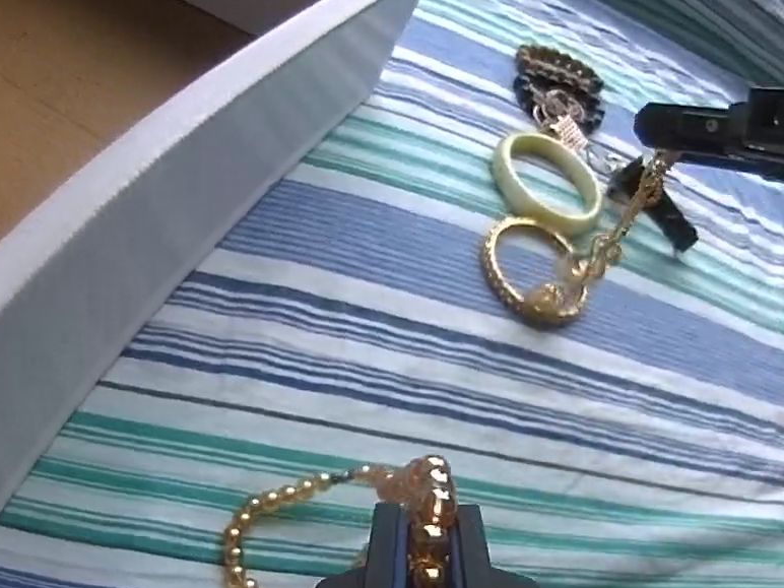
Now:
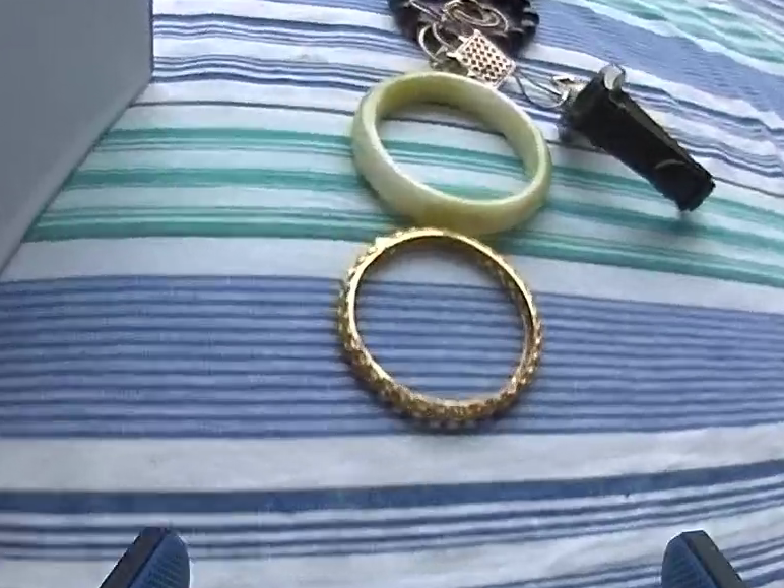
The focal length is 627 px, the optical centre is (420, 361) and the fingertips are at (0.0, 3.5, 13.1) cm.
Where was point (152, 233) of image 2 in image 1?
[379, 180]
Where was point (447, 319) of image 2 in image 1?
[537, 271]
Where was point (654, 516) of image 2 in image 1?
[640, 406]
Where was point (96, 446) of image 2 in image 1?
[348, 280]
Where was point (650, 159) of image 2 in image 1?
[662, 214]
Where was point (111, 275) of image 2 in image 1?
[356, 195]
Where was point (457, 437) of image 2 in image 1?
[539, 330]
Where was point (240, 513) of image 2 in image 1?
[424, 334]
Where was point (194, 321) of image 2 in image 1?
[403, 233]
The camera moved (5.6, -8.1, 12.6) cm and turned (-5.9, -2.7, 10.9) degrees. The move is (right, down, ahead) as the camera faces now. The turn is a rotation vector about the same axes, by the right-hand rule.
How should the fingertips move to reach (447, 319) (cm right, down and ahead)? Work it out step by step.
In image 1: (537, 271)
Lens distortion: small
Without the rotation = (537, 271) rotated by (5.9, 2.7, -10.9) degrees = (545, 179)
Disparity in y = 179 − 319 = -140 px
Pixels from centre = 179 − 361 = -182 px
Depth = (focal length × move down − pixels from centre × move ahead) / disparity = (627 × (-8.1) − (-182) × 12.6) / (-140) = (-5078.7 − (-2293.2)) / (-140) = -2785.5 / (-140) = 19.9 cm
Right of the camera = (x − centre x) × depth / focal length = (447 − 420) × 19.9 / 627 = 0.9 cm
Down from the camera = (y − centre y) × depth / focal length = (319 − 361) × 19.9 / 627 = -1.3 cm
From the fingertips = (right, down, depth) − fingertips = (0.9, -1.3, 19.9) − (0.0, 3.5, 13.1) = (0.9, -4.8, 6.8) cm
Would closing now pinch that exact spot? no
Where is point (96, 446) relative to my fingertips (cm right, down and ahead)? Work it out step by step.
In image 1: (348, 280)
Lens distortion: too large to triangulate
Estimated depth ≈ 14.7 cm
Right of the camera ≈ -8.5 cm
Down from the camera ≈ 2.2 cm
From the fingertips = (right, down, depth) − fingertips = (-8.5, 2.2, 14.7) − (0.0, 3.5, 13.1) = (-8.5, -1.3, 1.6) cm
Would closing now pinch that exact spot? no
